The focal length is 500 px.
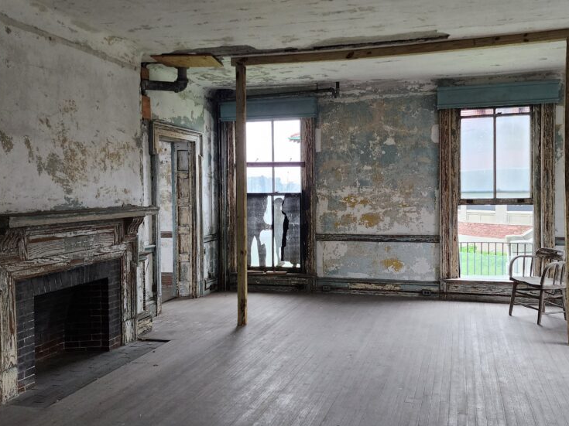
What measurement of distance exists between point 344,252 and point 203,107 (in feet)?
9.89

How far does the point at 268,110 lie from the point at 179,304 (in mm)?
3085

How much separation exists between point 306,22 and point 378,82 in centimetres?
284

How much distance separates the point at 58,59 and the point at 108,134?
0.81m

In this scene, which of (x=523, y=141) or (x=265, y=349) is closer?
(x=265, y=349)

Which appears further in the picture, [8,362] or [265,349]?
[265,349]

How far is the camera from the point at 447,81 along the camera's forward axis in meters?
6.71

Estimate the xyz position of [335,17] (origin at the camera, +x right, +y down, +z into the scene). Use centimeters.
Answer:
(45, -171, 429)

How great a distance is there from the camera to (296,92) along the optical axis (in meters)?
7.35

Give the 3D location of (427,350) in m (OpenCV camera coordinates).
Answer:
(1.37, 1.31, 4.65)

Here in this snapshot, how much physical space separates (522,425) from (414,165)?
4375 millimetres

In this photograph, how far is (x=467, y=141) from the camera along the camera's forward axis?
6.72 meters

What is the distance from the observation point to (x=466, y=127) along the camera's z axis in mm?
6712

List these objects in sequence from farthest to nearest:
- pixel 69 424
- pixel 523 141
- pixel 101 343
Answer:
pixel 523 141 > pixel 101 343 > pixel 69 424

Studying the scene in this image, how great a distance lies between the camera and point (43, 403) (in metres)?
3.78

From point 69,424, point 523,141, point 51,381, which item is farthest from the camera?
point 523,141

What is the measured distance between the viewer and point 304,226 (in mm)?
7558

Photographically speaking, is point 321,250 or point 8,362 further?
point 321,250

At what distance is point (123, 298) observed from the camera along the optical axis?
5.14m

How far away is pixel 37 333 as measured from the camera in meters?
4.61

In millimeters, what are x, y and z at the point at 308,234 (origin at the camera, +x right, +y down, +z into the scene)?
(370, 327, 7500)

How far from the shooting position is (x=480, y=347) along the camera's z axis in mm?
4677

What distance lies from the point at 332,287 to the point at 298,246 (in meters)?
0.82
